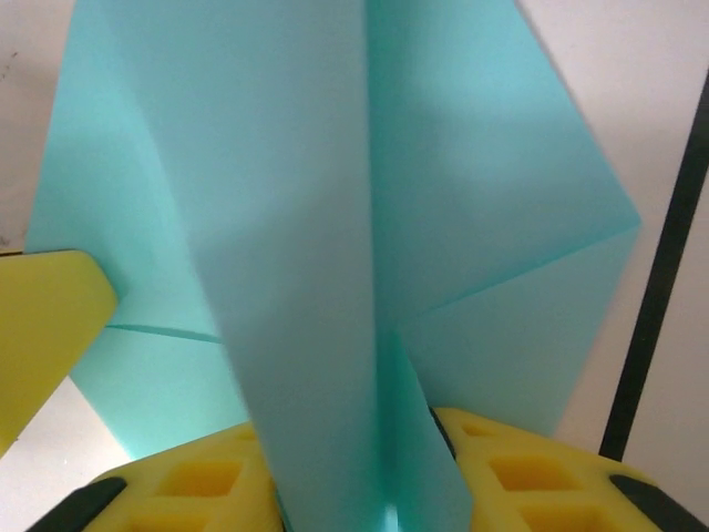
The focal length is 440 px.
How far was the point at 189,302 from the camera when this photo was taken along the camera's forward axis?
0.105 metres

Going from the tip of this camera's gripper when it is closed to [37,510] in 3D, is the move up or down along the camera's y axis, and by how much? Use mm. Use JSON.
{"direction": "down", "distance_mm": 49}

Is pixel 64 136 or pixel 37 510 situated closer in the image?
pixel 64 136

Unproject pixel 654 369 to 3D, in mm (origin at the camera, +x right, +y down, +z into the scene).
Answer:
(54, 18, 78)

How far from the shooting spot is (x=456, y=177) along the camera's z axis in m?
0.088

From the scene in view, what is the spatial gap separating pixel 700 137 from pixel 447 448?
67 mm

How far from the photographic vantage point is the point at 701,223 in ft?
0.240

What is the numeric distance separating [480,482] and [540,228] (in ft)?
0.158

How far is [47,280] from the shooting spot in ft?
0.286

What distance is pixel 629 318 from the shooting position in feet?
0.258

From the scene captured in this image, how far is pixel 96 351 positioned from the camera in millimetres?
119

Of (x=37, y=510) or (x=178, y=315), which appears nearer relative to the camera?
(x=178, y=315)

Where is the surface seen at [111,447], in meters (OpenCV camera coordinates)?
(-0.075, 0.054, 0.134)

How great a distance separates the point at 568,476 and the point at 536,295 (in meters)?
0.034

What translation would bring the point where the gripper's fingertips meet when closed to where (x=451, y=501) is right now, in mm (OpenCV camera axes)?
(13, 2, -24)

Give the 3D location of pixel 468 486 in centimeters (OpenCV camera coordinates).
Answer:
(1.6, 3.1, 6.2)

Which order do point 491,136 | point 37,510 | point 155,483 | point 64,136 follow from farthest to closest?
point 37,510
point 64,136
point 491,136
point 155,483

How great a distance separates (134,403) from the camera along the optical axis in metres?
0.114

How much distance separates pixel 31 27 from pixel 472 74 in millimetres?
132

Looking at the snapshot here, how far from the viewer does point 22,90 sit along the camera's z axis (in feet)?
0.438

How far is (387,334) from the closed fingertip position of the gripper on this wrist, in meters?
0.021

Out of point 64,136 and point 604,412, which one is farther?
point 64,136

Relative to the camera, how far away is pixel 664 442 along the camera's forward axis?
7.8cm

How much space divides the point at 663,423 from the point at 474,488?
4.2 cm

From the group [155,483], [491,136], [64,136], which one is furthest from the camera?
[64,136]

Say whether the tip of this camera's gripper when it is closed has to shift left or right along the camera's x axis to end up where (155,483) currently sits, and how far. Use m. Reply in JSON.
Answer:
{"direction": "left", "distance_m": 0.031}

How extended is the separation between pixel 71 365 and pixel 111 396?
0.035m
